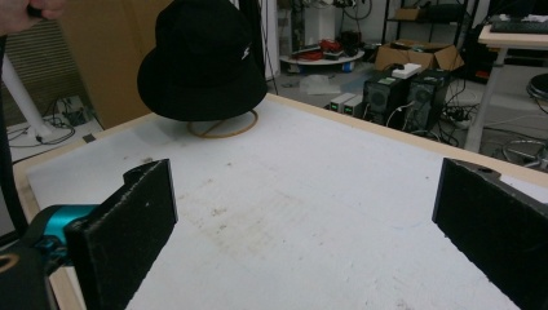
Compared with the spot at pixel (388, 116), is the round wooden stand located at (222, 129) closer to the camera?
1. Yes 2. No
1.
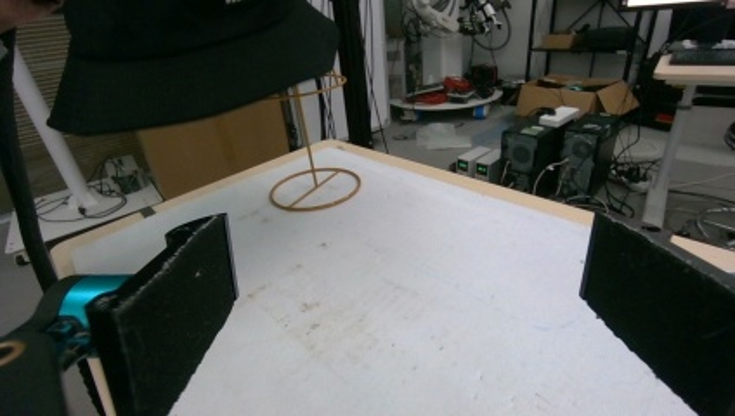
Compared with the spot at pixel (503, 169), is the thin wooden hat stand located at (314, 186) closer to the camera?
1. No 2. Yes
2.
